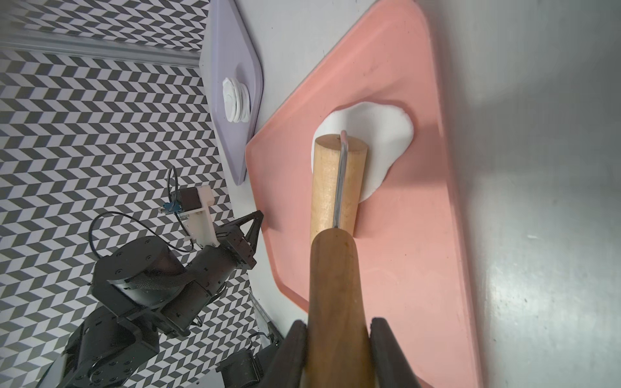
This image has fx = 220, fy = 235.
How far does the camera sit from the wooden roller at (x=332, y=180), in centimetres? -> about 15.9 cm
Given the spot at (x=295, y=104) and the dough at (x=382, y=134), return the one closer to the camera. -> the dough at (x=382, y=134)
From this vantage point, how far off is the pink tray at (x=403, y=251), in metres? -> about 0.179 m
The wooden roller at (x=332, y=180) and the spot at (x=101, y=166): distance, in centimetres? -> about 74.4 cm
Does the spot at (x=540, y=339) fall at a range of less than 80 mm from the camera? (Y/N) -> N
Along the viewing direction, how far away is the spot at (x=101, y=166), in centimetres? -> about 58.3 cm
